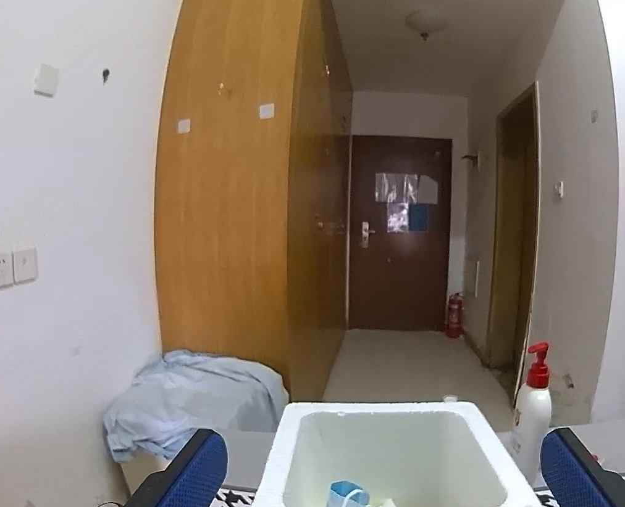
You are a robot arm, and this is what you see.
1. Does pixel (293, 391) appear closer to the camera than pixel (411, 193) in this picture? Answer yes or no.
Yes
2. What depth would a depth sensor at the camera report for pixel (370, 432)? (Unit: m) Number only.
0.31
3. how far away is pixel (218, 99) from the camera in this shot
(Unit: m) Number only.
1.45
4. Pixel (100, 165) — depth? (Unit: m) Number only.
1.16
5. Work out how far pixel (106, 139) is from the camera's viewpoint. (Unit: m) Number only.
1.17
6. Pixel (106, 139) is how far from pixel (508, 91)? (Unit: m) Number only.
2.57
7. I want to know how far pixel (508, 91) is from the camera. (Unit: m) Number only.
2.38
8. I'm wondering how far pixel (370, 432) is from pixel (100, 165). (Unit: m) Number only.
1.26
